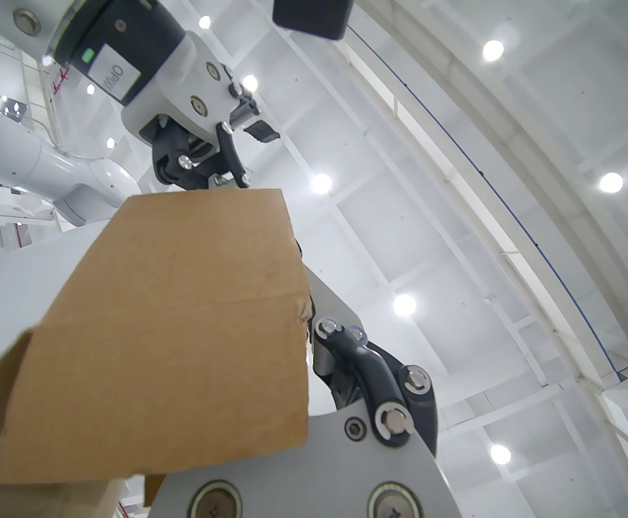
Give me the range from the camera to the point at <390, 44>. (in m) approximately 4.05 metres
Straight-line distance, the point at <191, 96> to the point at <390, 44> (m)? approximately 5.78 metres
What is the depth value of the point at <269, 158> (m)? approximately 5.53 metres
Which object lies further away from the lens, the point at <191, 96> or the point at <366, 212>? the point at <366, 212>
Taking depth into account, what's the distance between the point at <362, 250> and the point at <269, 158> (m)? approximately 3.09 metres
